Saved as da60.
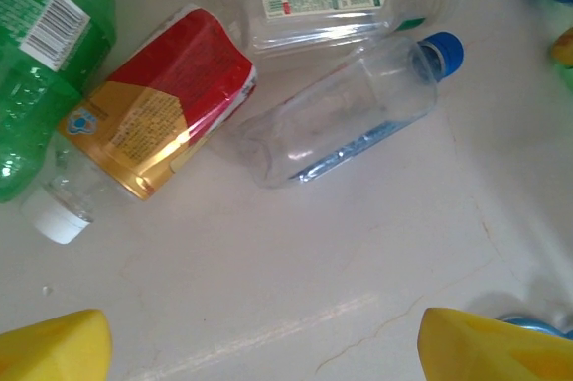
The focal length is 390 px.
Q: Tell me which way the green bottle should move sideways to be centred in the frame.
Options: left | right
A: right
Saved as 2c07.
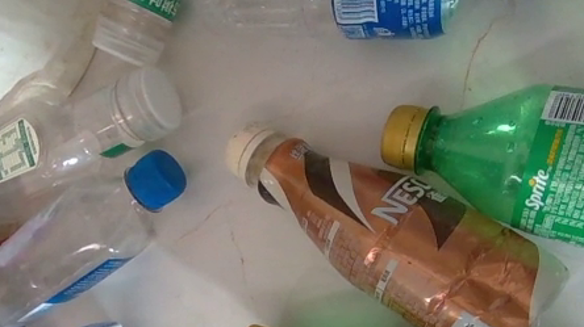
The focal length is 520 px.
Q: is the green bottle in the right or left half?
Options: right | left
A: right
